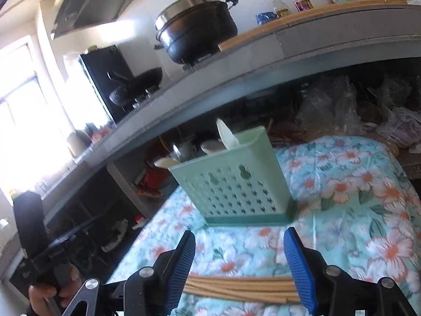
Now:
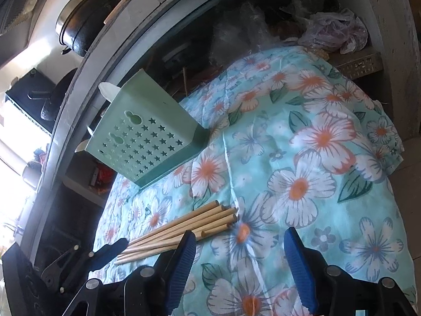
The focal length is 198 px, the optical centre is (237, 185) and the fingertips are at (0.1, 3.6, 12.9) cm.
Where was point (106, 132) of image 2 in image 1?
[204, 168]
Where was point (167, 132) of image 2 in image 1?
[268, 197]
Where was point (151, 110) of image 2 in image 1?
[264, 174]
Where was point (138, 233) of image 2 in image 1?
[203, 270]
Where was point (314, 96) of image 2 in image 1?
[392, 209]
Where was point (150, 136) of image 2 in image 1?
[250, 193]
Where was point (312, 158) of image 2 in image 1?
[381, 265]
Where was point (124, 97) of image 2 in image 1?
[245, 152]
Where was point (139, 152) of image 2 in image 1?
[228, 199]
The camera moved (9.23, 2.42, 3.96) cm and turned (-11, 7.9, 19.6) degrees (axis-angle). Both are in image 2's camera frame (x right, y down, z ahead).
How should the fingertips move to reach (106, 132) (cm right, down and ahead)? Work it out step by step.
In image 1: (204, 168)
Lens distortion: too large to triangulate
Depth ≈ 23.9 cm
Right of the camera ≈ -19.6 cm
Down from the camera ≈ -7.8 cm
Offset = (right, down, depth) − fingertips = (-19.6, -7.8, 23.9) − (0.1, 3.6, 12.9) = (-19.7, -11.4, 11.0) cm
Between the fingers? no
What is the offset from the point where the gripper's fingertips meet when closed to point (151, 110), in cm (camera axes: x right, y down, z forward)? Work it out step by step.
In image 1: (264, 174)
Lens distortion: too large to triangulate
Depth ≈ 21.4 cm
Right of the camera ≈ -10.6 cm
Down from the camera ≈ -9.1 cm
Offset = (right, down, depth) − fingertips = (-10.6, -9.1, 21.4) − (0.1, 3.6, 12.9) = (-10.7, -12.7, 8.5) cm
Between the fingers? no
